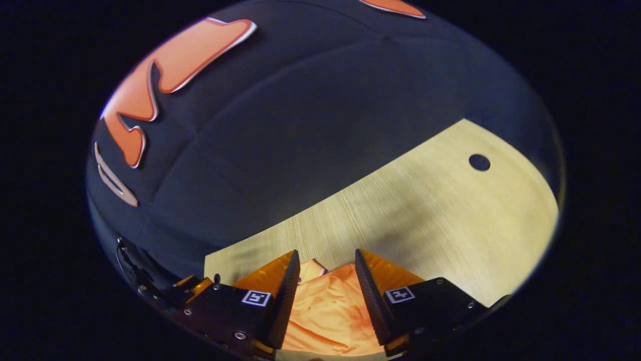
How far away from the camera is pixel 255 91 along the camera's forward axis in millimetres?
155

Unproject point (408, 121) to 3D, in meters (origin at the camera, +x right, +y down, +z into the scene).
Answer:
(0.162, -0.133, 0.246)

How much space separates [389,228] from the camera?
249 mm

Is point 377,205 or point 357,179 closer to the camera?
point 377,205

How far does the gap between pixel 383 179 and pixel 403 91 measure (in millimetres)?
204

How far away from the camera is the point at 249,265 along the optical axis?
347 millimetres

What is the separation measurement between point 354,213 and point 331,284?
15.8 centimetres

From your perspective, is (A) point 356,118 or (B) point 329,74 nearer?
(B) point 329,74

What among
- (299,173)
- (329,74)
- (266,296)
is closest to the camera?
(266,296)

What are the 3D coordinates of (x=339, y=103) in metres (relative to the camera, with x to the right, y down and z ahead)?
(0.024, -0.129, 0.197)

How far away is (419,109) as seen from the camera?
0.227m

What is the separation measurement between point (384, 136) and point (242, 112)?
0.779ft

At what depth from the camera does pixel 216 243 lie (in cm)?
41.7

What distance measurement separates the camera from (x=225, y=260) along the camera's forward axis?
407 mm

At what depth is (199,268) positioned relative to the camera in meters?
0.463

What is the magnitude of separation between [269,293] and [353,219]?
250 mm

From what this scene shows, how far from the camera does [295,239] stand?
0.340 m

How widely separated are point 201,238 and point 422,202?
599mm

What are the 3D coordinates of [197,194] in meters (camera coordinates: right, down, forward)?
(-0.255, 0.023, 0.256)

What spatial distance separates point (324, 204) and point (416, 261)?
0.239m

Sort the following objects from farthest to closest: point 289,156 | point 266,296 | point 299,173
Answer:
point 299,173 > point 289,156 > point 266,296

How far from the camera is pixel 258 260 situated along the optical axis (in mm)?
348

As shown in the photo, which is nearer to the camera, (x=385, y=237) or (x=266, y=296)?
(x=266, y=296)
